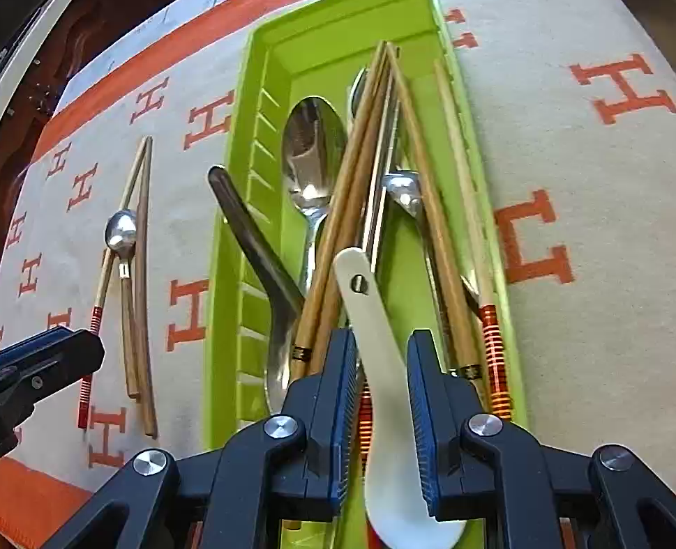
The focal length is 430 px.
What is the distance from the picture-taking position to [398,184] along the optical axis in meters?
0.181

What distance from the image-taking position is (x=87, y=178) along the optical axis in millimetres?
369

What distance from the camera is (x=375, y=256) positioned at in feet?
0.596

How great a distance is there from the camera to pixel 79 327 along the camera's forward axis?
29.4 centimetres

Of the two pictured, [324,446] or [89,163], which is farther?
[89,163]

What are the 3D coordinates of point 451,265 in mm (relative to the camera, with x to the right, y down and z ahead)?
(43, -3, 160)

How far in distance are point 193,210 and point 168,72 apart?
0.650 feet

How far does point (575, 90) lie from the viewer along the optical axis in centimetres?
18.0

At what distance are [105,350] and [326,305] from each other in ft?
0.631

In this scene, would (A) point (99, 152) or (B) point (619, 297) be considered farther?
(A) point (99, 152)

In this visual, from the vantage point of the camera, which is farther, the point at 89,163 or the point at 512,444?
the point at 89,163

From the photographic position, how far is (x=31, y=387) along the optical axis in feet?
0.420

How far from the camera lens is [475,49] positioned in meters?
0.216

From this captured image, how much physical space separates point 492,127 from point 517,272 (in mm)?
79

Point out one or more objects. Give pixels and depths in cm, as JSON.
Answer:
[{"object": "white ceramic spoon", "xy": [395, 430], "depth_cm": 15.2}, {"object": "lime green tray", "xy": [248, 151], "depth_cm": 21.5}, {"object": "small metal spoon", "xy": [121, 230], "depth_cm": 28.8}]

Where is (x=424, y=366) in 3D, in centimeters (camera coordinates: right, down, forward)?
(2.1, 2.3, 10.2)

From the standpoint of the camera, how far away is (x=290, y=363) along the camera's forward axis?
0.583 feet

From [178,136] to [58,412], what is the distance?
244 millimetres
